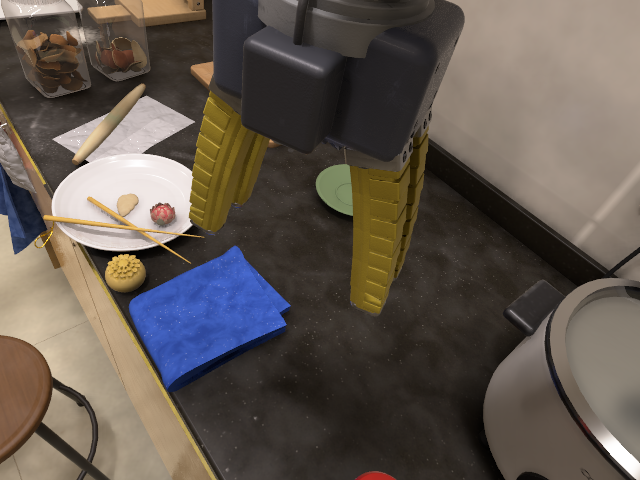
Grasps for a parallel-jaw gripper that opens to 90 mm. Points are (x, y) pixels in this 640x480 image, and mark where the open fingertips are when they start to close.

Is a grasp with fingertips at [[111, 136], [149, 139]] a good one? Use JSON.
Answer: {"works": false, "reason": "finger_hits_object"}

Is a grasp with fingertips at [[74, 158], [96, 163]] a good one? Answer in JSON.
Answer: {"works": false, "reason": "off_balance"}

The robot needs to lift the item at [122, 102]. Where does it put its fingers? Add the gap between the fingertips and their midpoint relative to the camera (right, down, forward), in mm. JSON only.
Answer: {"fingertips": [[94, 122], [132, 127]], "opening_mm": 62, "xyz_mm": [-357, -199, 760]}

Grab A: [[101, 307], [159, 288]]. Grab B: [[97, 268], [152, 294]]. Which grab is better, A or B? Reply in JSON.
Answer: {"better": "B", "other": "slips"}

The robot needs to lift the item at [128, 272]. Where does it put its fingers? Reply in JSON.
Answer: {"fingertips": [[97, 286], [155, 272]]}

